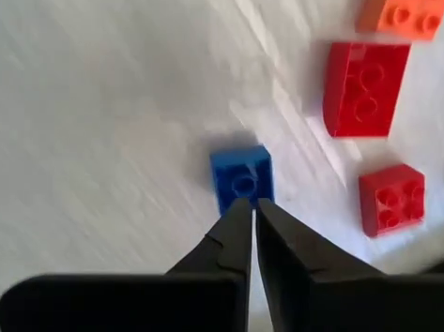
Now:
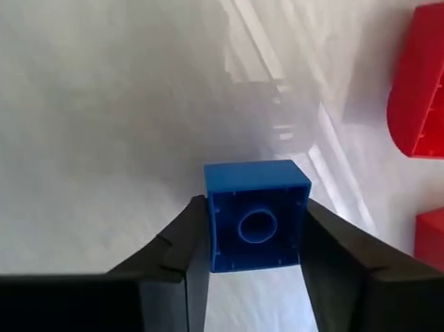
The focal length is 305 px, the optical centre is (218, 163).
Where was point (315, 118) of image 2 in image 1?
[278, 115]
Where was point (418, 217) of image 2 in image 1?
[359, 177]
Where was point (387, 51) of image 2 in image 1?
[321, 68]
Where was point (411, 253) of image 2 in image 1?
[359, 204]
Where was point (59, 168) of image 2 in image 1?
[115, 159]
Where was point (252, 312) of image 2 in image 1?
hidden
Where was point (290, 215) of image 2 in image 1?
[260, 178]
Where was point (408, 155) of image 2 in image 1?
[333, 136]
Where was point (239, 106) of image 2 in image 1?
[227, 111]
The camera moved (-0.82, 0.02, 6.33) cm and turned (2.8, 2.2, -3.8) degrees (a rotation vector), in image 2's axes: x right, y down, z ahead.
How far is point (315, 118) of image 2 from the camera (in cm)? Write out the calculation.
In image 1: (278, 115)
Lens distortion: small
Corrected for the turn = (278, 115) rotated by (-2.8, -2.2, 3.8) degrees = (268, 134)
Shift in x = 268 − 315 = -47 px
Pixels from centre = 268 − 218 = 50 px
Depth = (focal length × move right − pixels from centre × move ahead) / shift = (305 × (-0.82) − 50 × 6.33) / (-47) = (-250.1 − 316.5) / (-47) = -566.6 / (-47) = 12.1 cm
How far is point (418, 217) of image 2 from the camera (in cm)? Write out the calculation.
In image 1: (359, 177)
Lens distortion: small
Corrected for the turn = (359, 177) rotated by (-2.8, -2.2, 3.8) degrees = (344, 200)
Shift in x = 344 − 418 = -74 px
Pixels from centre = 344 − 218 = 126 px
Depth = (focal length × move right − pixels from centre × move ahead) / shift = (305 × (-0.82) − 126 × 6.33) / (-74) = (-250.1 − 797.58) / (-74) = -1047.68 / (-74) = 14.2 cm
